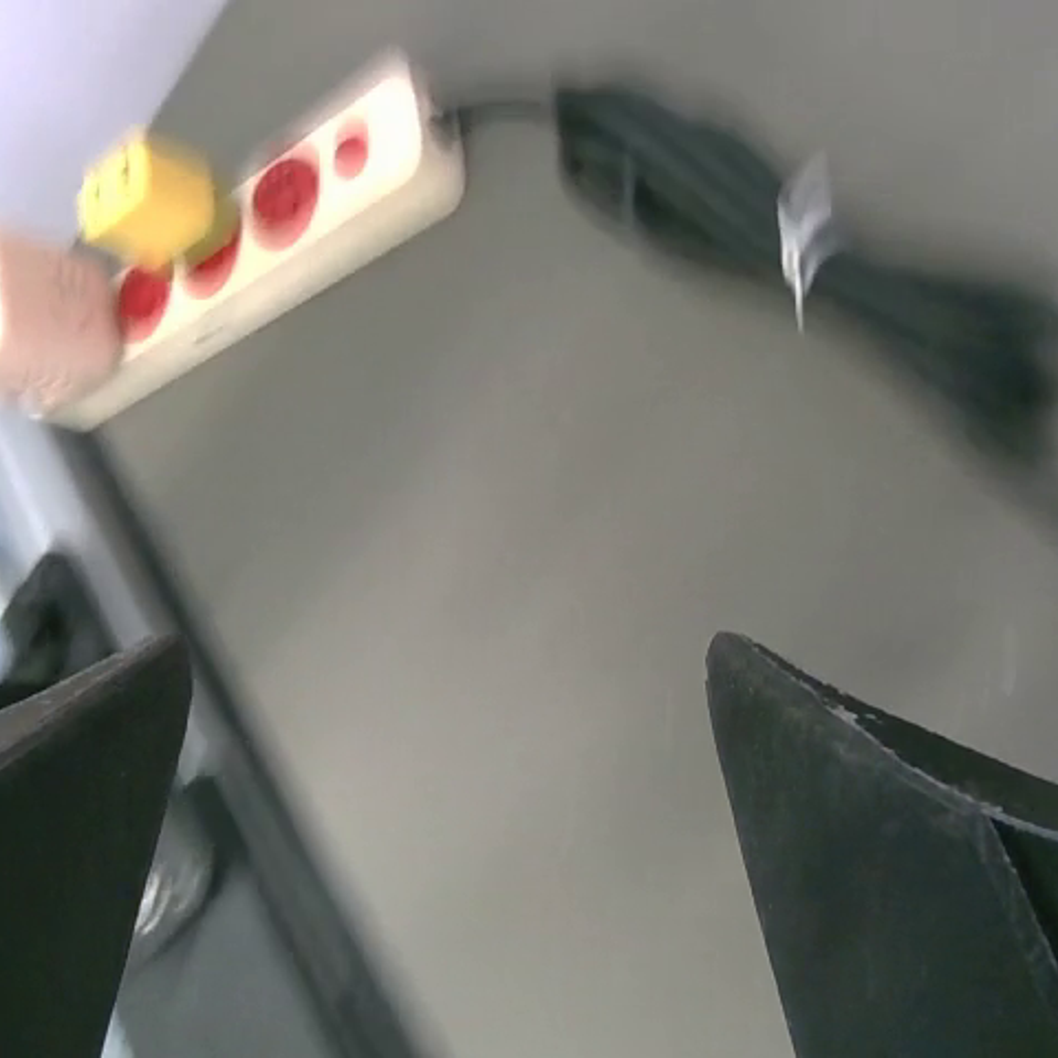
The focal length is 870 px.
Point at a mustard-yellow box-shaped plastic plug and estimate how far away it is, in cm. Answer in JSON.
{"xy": [148, 192], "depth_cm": 32.4}
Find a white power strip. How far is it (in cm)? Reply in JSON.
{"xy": [373, 170], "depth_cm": 31.8}
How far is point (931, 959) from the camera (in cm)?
7.9
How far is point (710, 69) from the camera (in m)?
0.278
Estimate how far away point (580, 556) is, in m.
0.285
